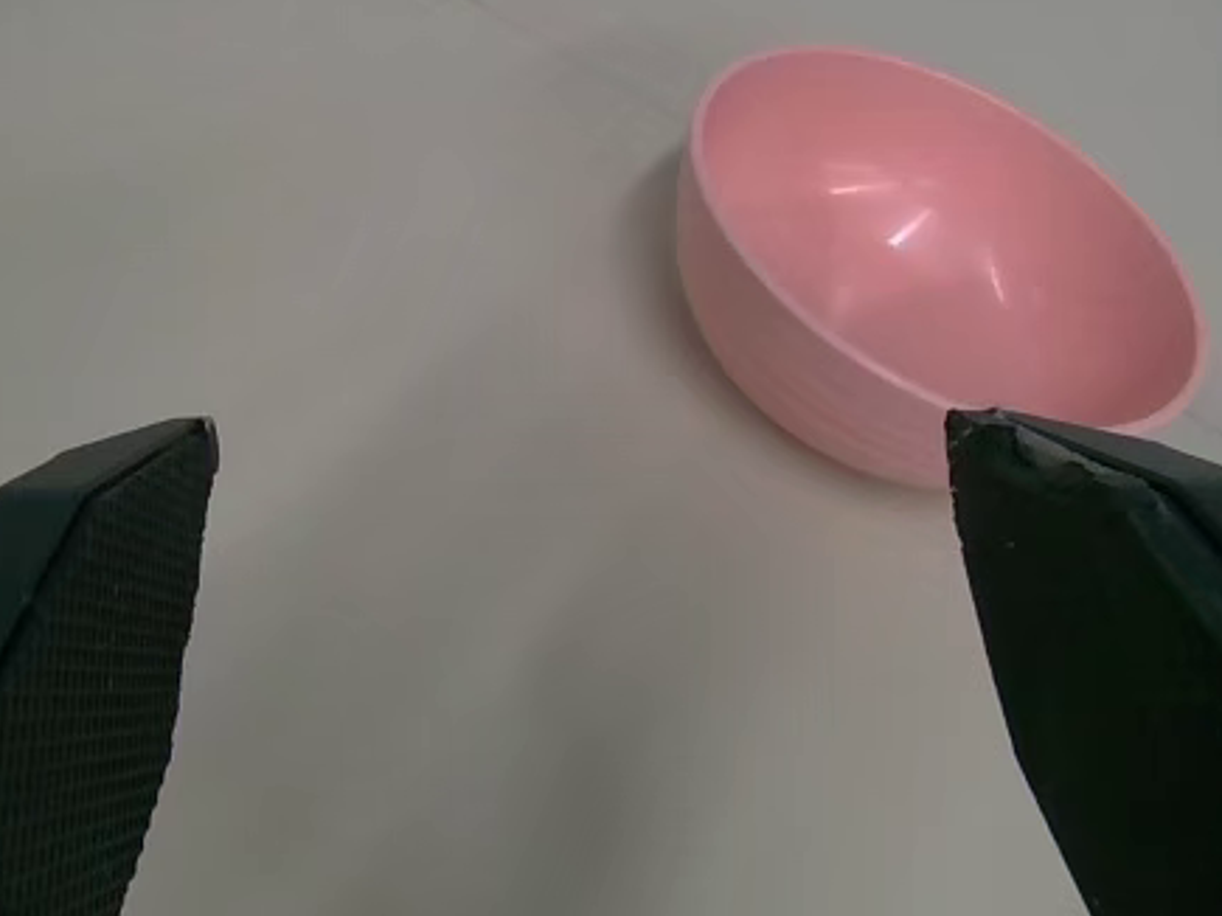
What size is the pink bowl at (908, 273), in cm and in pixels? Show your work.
Actual size ≈ 12.5 cm
Edges: (681, 198), (1201, 371)
Size in the image = √((1201 - 681)² + (371 - 198)²) = 548 px
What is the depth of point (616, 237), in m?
0.31
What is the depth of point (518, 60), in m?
0.36
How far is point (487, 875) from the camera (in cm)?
18.5
